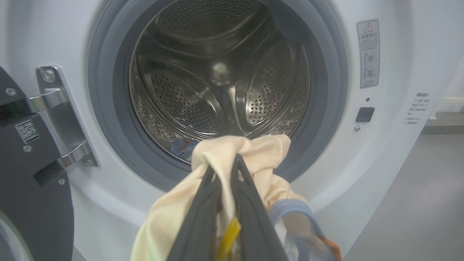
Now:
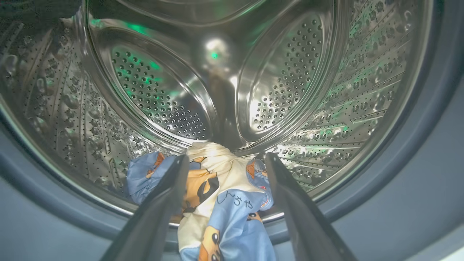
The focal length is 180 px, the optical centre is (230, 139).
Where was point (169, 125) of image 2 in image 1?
[189, 123]
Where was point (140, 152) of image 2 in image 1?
[173, 141]
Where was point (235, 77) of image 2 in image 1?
[233, 87]
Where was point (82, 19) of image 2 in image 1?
[134, 56]
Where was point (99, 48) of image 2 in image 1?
[143, 74]
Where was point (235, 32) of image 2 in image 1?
[232, 58]
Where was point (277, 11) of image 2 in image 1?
[258, 43]
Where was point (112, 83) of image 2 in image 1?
[151, 96]
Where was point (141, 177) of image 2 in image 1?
[178, 152]
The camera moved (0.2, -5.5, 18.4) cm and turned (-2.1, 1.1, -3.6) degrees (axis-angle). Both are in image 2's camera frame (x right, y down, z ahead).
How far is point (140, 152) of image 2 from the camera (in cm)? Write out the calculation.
Same point in image 1: (173, 141)
Lens distortion: small
With the camera's turn undone = (173, 141) rotated by (2.1, -1.1, 3.6) degrees = (169, 131)
Disparity in x = 169 − 140 = 29 px
Pixels from centre = 169 − 230 = -61 px
Depth = (focal length × move right − pixels from centre × move ahead) / disparity = (180 × 0.2 − (-61) × 18.4) / 29 = (36 − (-1122.4)) / 29 = 1158.4 / 29 = 39.9 cm
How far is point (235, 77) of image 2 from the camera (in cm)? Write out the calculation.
Same point in image 1: (233, 87)
Lens distortion: small
With the camera's turn undone = (233, 87) rotated by (2.1, -1.1, 3.6) degrees = (233, 80)
Disparity in y = 80 − 77 = 3 px, too small to triangulate
Depth ≈ 39.9 cm
